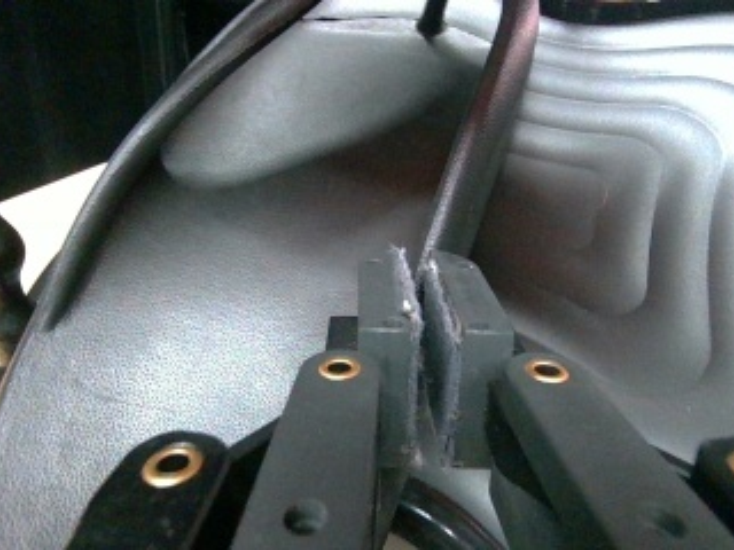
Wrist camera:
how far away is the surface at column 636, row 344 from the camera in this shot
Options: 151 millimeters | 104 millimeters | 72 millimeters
151 millimeters
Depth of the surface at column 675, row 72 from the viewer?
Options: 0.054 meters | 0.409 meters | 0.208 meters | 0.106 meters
0.208 meters
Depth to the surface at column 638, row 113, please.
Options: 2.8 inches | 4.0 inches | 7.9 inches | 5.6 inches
7.9 inches
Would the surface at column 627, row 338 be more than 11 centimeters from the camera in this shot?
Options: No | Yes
Yes
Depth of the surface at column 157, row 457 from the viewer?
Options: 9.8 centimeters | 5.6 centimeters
5.6 centimeters
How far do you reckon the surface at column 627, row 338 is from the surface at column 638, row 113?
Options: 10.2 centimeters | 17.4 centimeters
10.2 centimeters
